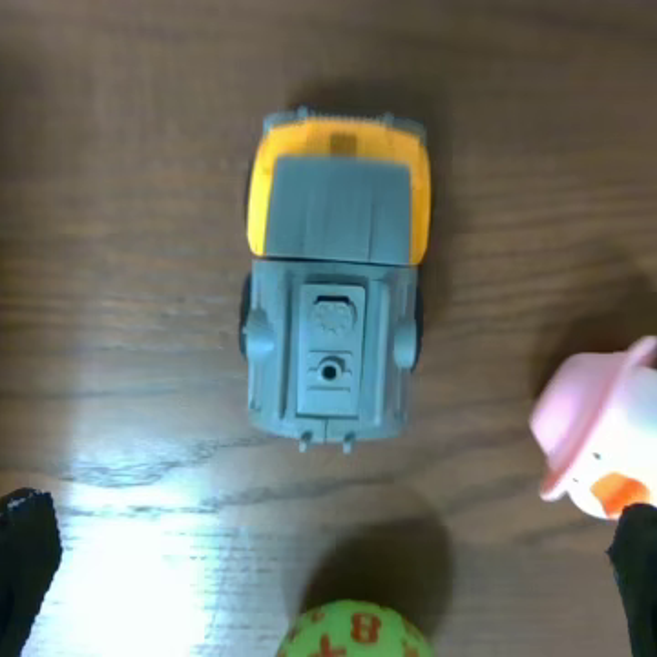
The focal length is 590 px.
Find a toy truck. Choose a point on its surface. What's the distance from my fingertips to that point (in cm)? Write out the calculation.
Where the fingertips would meet: pixel (329, 543), depth ≈ 9.5 cm
Toy truck: pixel (338, 201), depth ≈ 16.3 cm
Ahead = object depth - fingertip depth = 16.3 - 9.5 = 6.8 cm
Right of the fingertips ≈ 0.2 cm
Down from the fingertips ≈ -6.9 cm
Total distance = sqrt(ahead^2 + right^2 + down^2) = sqrt(6.8^2 + 0.2^2 + (-6.9)^2) = 9.7 cm
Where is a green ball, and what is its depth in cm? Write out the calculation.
Location: (349, 628)
Opposite edges: (291, 628), (417, 628)
Size in pixels = 417 - 291 = 126 px
True size ≈ 4.6 cm
Depth = focal length * true size / size in pixels = 590 * 4.6 / 126 = 21.5 cm
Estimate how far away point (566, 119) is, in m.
0.22
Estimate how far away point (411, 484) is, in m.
0.24
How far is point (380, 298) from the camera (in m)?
0.16
